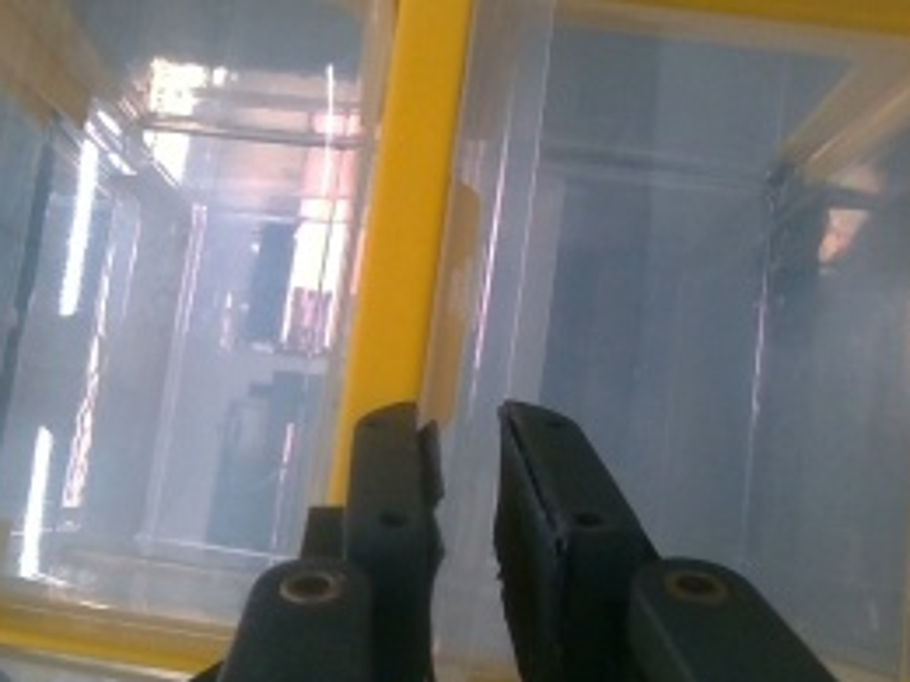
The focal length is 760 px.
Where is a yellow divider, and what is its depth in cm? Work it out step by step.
Pixel: (400, 180)
Opposite edges: (363, 245), (440, 255)
Apparent size = √((440 − 363)² + (255 − 245)²) = 78 px
Physical size ≈ 1.0 cm
Depth = focal length × physical size ÷ apparent size = 760 × 1.0 ÷ 78 = 9.7 cm
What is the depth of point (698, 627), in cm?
6.3
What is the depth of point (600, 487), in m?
0.080
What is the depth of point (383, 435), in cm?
9.0
